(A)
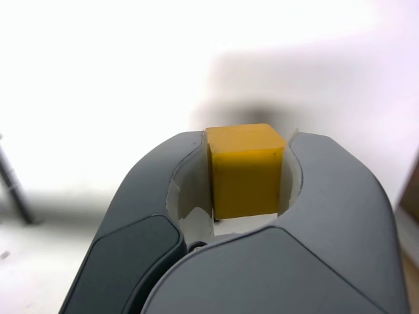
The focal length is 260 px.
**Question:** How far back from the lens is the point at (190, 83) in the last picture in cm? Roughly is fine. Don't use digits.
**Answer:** Twenty-six centimetres.

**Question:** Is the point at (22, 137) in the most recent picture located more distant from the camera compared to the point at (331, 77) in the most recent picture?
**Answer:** Yes.

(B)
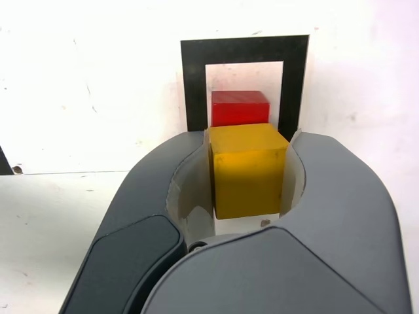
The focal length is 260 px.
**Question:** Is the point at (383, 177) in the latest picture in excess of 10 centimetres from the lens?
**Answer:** Yes.

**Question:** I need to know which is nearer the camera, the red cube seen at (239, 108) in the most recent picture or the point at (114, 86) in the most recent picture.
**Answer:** The red cube seen at (239, 108) in the most recent picture.

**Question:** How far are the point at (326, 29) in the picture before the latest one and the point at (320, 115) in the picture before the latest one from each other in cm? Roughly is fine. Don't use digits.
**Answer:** Nine centimetres.

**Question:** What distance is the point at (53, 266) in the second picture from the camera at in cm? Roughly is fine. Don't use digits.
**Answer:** Thirty centimetres.

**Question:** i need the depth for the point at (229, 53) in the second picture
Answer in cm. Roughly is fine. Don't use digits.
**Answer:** Twenty centimetres.

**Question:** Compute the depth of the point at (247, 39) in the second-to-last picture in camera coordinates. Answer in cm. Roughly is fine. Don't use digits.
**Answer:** Twenty-four centimetres.

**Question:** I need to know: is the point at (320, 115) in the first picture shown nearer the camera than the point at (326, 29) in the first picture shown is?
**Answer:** No.

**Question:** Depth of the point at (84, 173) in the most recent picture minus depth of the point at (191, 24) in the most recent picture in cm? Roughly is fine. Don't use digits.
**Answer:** Five centimetres.

